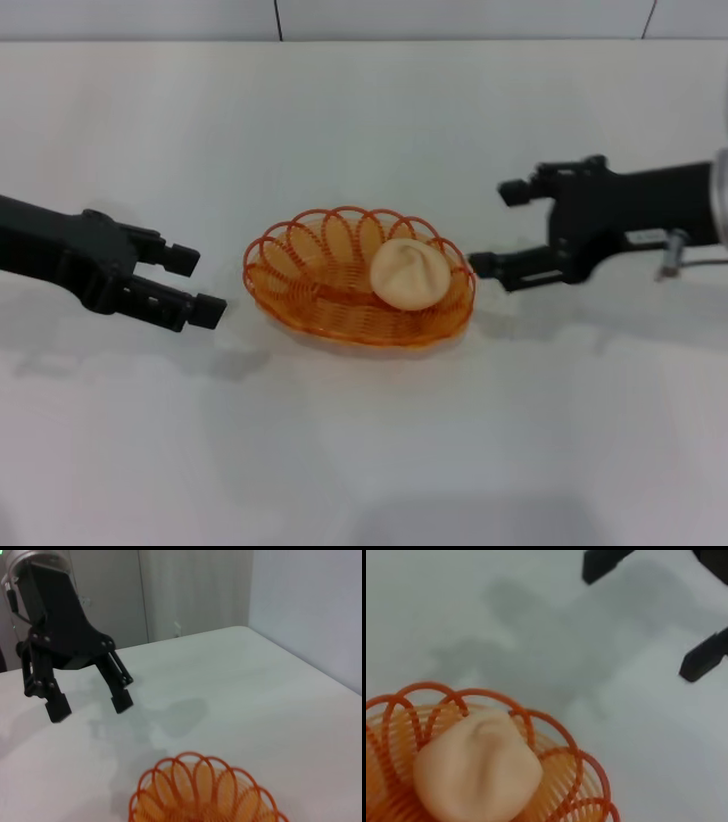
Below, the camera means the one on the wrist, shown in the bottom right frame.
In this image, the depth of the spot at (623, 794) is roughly 18 inches.
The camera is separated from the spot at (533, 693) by 19 inches.
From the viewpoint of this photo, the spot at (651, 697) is 22 inches away.
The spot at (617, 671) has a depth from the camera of 22 inches.
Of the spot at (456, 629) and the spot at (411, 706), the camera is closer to the spot at (411, 706).
